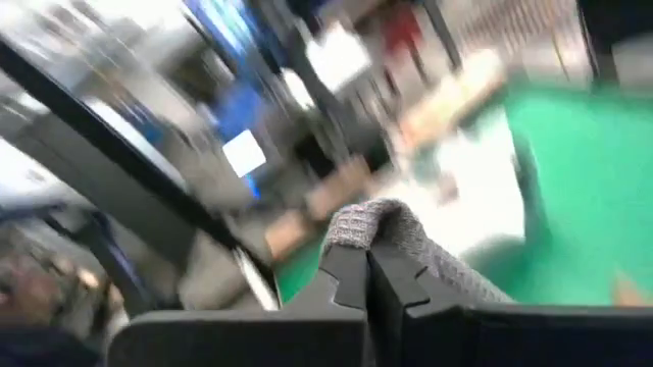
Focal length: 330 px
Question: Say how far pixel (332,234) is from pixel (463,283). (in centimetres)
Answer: 4.4

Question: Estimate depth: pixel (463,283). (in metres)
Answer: 0.102

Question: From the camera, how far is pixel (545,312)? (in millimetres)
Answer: 36

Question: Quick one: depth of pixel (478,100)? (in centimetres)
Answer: 85.2

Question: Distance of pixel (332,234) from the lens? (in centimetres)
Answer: 9.6

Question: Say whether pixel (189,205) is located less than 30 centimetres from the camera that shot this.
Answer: No.

